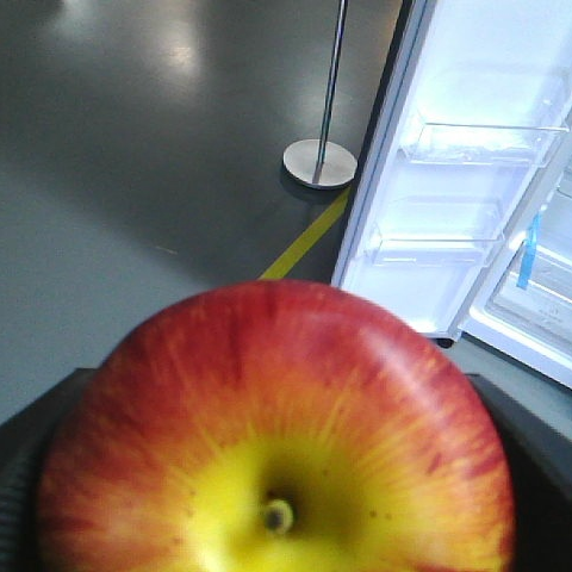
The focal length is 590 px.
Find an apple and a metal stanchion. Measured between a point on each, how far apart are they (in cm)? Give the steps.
Apple: pixel (272, 428), depth ≈ 8.2 cm
Metal stanchion: pixel (319, 163), depth ≈ 209.3 cm
Difference in the image plane ≈ 41.9 cm
Depth difference = 209.3 - 8.2 = 201.1 cm
Total distance = sqrt(difference in the image plane^2 + depth difference^2) = sqrt(41.9^2 + 201.1^2) = 205.4 cm
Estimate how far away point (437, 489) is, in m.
0.081
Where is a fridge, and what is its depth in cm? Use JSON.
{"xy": [504, 227], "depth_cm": 128.4}
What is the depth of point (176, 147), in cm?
214.5
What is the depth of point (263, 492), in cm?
8.3
